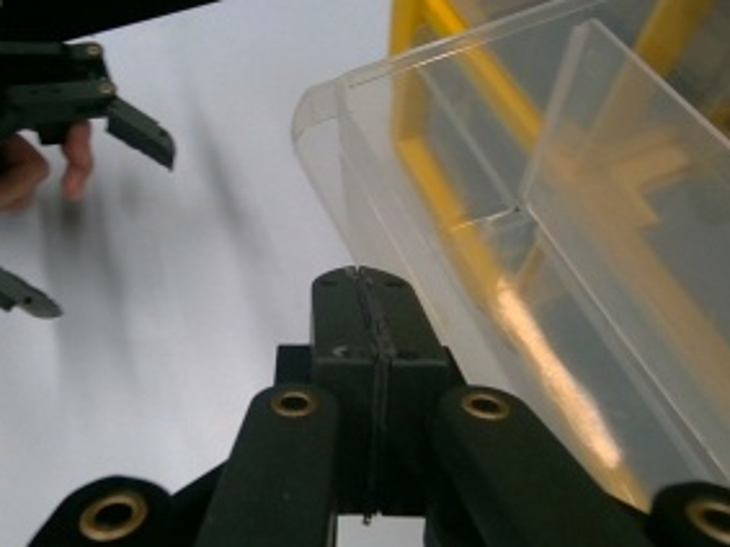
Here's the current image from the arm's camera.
**Compute the depth of the spot at pixel 225,127 in camera coordinates.**
about 39.0 centimetres

**How far back from the lens is the spot at pixel 323,37?**
about 44.0 centimetres

**Of the spot at pixel 602,537 and the spot at pixel 223,166, which is a longer way from the camera?**
the spot at pixel 223,166

**Tell me the distance between the spot at pixel 223,166 and the spot at pixel 323,37.**
about 14.6 centimetres

**What's nearer the camera in this picture, the spot at pixel 171,27 or the spot at pixel 192,300?**
the spot at pixel 192,300

**depth from camera for the spot at pixel 300,24**
about 44.8 centimetres

**The spot at pixel 602,537 is how far from the spot at pixel 225,127?**
about 38.1 centimetres

